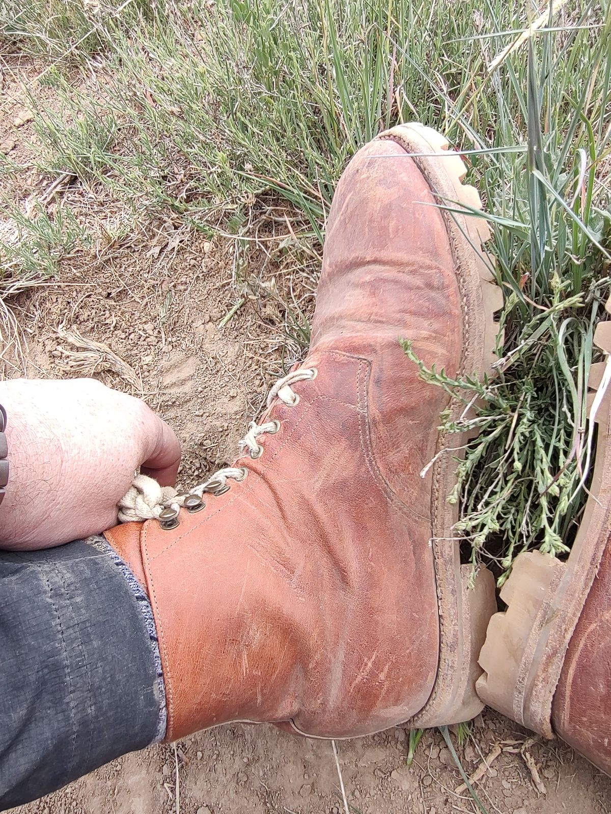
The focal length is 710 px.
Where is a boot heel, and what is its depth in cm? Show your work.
Position in the image: (519, 636)
Opposite edges: (501, 710), (538, 551)
Apparent span = √((538 − 501)² + (710 − 551)²) = 163 px
Physical span ≈ 7.5 cm
Distance = focal length × physical span / apparent span = 710 × 7.5 / 163 = 32.7 cm
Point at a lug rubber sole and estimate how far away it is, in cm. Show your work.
Position in the image: (476, 359)
Opposite edges: (435, 131), (460, 721)
Apparent span = √((460 − 435)² + (721 − 131)²) = 591 px
Physical span ≈ 29.5 cm
Distance = focal length × physical span / apparent span = 710 × 29.5 / 591 = 35.4 cm
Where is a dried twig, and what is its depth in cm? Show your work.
Position in the image: (93, 357)
Opposite edges: (56, 332), (141, 383)
Apparent span = √((141 − 56)² + (383 − 332)²) = 99 px
Physical span ≈ 7.2 cm
Distance = focal length × physical span / apparent span = 710 × 7.2 / 99 = 51.6 cm
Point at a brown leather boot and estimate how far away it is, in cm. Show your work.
Position in the image: (340, 487)
Opposite edges: (277, 721), (438, 135)
Apparent span = √((438 − 277)² + (721 − 135)²) = 608 px
Physical span ≈ 29.9 cm
Distance = focal length × physical span / apparent span = 710 × 29.9 / 608 = 34.9 cm
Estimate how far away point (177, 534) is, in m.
0.311
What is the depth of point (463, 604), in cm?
35.7
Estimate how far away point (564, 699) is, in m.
0.313
